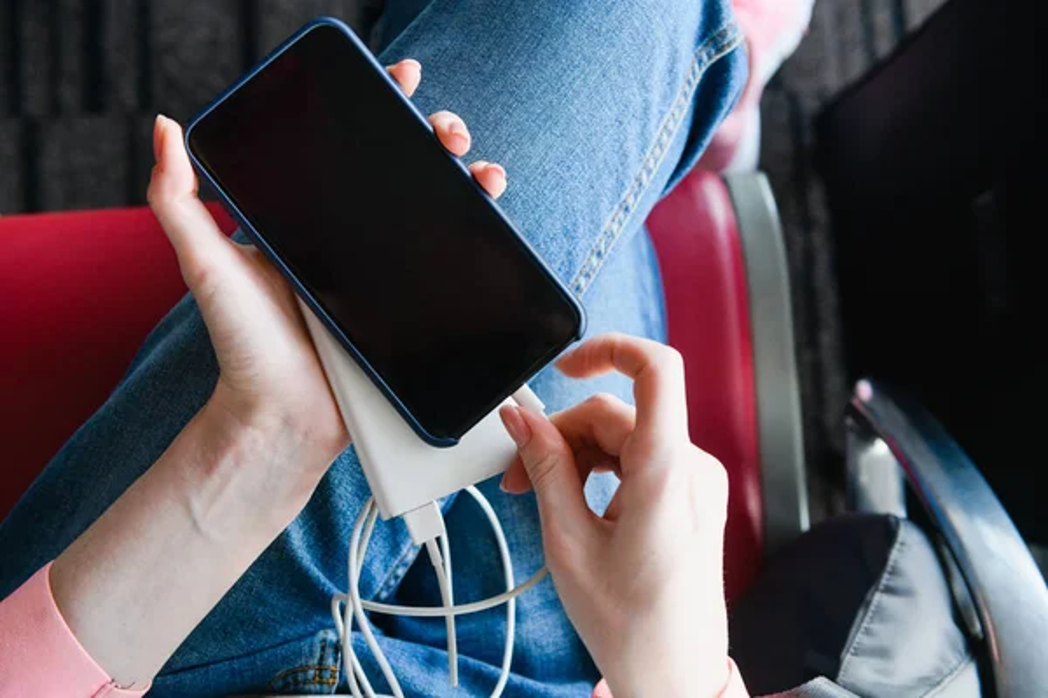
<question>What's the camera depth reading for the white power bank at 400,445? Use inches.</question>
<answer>18.5 inches</answer>
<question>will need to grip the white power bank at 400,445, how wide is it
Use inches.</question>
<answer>2.7 inches</answer>
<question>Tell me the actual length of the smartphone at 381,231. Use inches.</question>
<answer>5.8 inches</answer>
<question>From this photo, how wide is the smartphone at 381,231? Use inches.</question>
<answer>2.9 inches</answer>
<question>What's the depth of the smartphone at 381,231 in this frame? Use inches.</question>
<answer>18.2 inches</answer>
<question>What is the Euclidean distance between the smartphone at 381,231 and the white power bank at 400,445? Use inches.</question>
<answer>3.1 inches</answer>
